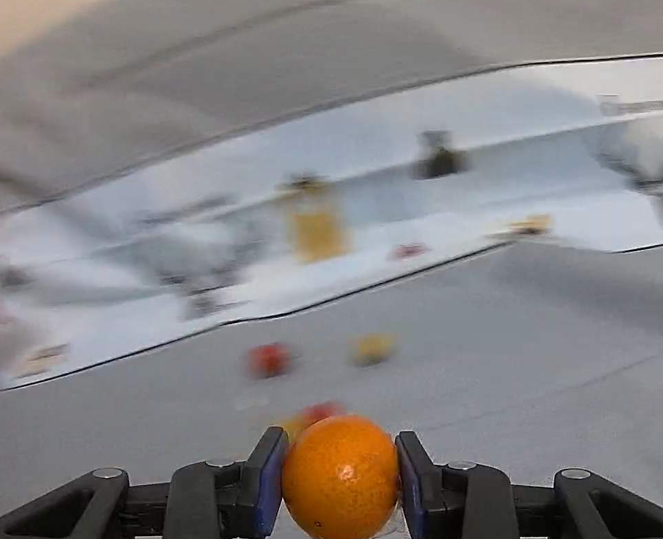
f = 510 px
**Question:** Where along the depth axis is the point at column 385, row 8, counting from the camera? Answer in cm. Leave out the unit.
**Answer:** 56

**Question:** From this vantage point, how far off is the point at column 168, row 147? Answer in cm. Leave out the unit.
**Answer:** 61

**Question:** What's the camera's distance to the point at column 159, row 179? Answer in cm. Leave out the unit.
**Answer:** 61

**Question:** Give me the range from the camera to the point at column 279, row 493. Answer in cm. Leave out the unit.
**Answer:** 11

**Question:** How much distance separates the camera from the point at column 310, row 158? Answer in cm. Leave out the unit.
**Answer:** 61

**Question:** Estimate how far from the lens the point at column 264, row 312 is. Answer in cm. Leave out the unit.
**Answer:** 56

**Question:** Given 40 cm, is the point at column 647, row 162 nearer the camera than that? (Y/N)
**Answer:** N

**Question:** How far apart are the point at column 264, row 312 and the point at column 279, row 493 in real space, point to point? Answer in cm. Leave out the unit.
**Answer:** 46

